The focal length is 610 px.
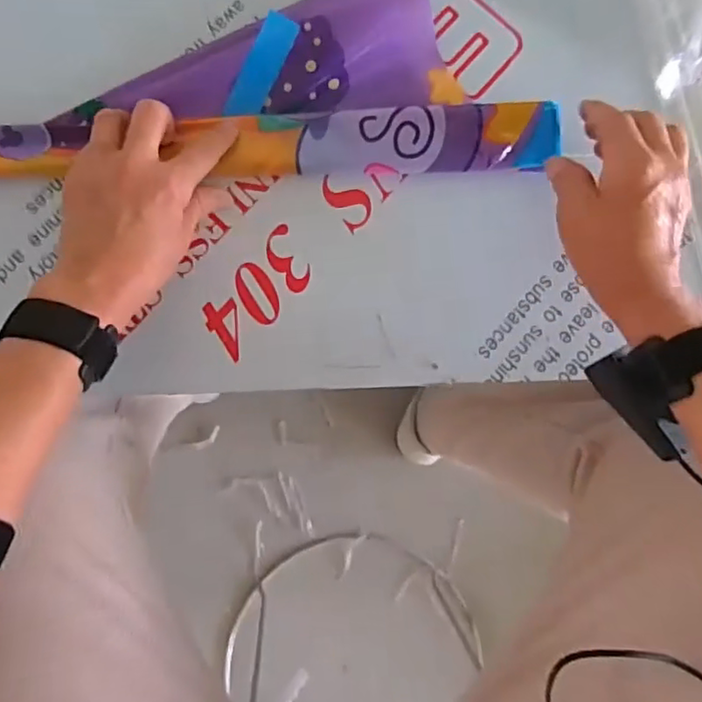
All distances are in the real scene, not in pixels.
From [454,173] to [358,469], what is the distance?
0.55 meters

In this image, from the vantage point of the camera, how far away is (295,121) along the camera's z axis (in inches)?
16.97

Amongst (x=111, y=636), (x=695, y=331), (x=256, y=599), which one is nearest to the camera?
(x=695, y=331)

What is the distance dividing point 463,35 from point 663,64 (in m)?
0.16

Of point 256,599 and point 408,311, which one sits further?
point 256,599

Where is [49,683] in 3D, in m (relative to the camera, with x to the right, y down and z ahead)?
(-0.182, 0.195, 0.393)

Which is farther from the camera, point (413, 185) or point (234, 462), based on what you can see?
point (234, 462)

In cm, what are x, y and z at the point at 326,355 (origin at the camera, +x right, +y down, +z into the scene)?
(-1.9, 0.0, 44.9)

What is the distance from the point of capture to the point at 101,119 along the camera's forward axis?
378 mm

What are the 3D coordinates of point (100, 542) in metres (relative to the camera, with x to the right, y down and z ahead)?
(-0.169, 0.124, 0.425)

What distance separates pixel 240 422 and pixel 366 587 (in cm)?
28.2

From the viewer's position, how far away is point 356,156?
0.44m

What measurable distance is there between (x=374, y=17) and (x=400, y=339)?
0.23 meters

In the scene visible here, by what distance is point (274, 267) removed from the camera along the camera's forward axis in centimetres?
44.5

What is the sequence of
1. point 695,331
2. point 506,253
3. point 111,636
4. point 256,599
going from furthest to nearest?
1. point 256,599
2. point 506,253
3. point 111,636
4. point 695,331

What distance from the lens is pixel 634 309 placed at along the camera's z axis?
360mm

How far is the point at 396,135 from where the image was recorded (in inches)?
17.06

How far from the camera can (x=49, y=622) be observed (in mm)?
397

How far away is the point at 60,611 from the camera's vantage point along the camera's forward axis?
1.311ft

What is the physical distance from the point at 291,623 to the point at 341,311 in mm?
613

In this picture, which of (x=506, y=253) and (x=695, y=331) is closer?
(x=695, y=331)

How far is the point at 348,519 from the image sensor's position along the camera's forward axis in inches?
35.36

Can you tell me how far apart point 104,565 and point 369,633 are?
568 millimetres
